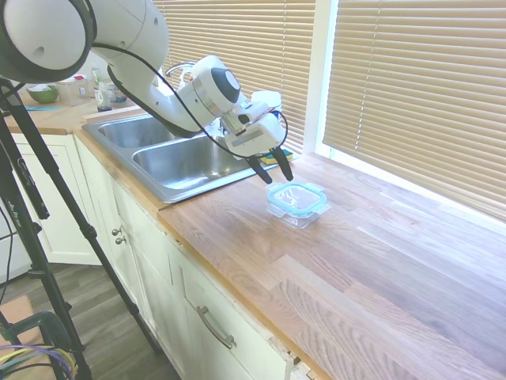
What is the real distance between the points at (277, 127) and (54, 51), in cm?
49.0
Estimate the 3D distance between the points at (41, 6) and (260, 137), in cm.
51.5
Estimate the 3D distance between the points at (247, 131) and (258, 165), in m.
0.12
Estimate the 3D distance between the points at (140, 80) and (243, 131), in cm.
30.4
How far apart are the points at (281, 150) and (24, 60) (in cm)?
55.8
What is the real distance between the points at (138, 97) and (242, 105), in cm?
25.7
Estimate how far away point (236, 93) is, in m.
0.66
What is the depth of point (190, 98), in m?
0.65
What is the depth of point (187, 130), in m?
0.68
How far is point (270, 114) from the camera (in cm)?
72.1
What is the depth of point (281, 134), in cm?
72.0
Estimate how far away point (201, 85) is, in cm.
63.7
